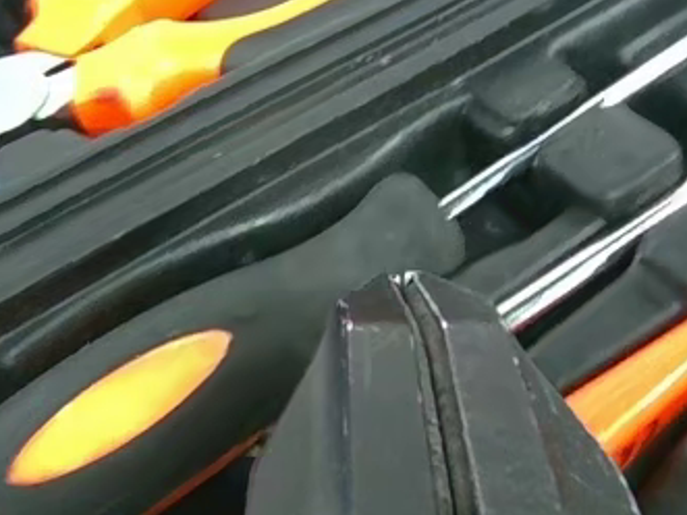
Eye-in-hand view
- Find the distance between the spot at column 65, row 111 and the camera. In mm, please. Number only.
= 144
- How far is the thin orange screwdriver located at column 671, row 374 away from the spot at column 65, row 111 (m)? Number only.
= 0.107
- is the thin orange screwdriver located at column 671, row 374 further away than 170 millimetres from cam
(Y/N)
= N.
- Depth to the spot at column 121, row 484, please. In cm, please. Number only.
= 10.1
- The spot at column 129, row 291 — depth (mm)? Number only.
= 121
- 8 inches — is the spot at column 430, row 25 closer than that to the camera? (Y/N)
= Y.
